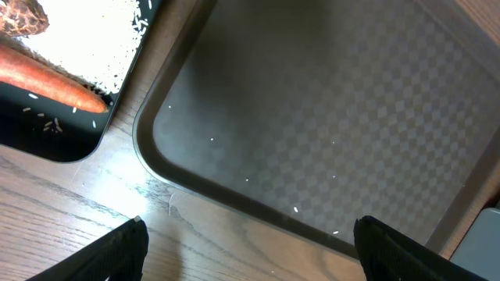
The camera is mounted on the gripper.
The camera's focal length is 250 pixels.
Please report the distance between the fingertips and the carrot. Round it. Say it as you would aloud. twenty centimetres
